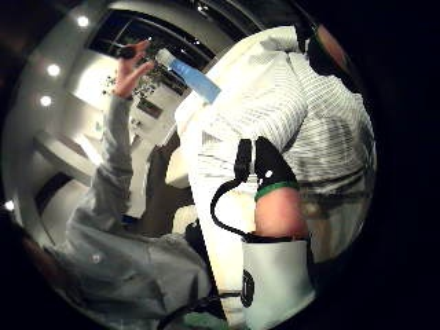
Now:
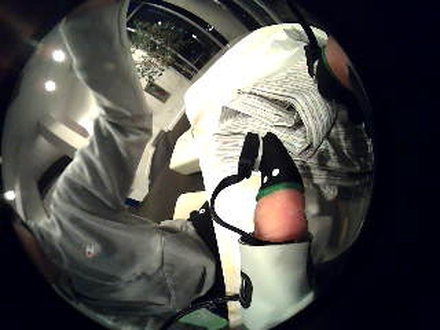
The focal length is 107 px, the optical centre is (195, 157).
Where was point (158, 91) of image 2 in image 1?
[151, 108]
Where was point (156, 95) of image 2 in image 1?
[148, 112]
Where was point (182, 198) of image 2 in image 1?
[178, 212]
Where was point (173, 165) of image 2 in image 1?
[170, 180]
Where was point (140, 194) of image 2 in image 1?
[138, 210]
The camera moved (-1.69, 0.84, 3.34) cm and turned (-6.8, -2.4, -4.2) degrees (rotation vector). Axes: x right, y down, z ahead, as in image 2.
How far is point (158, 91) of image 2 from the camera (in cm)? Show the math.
Match in image 1: (151, 108)
Lens distortion: too large to triangulate
Depth: about 258.1 cm
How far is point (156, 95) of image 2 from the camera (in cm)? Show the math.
Match in image 1: (148, 112)
Lens distortion: too large to triangulate
Depth: about 264.5 cm
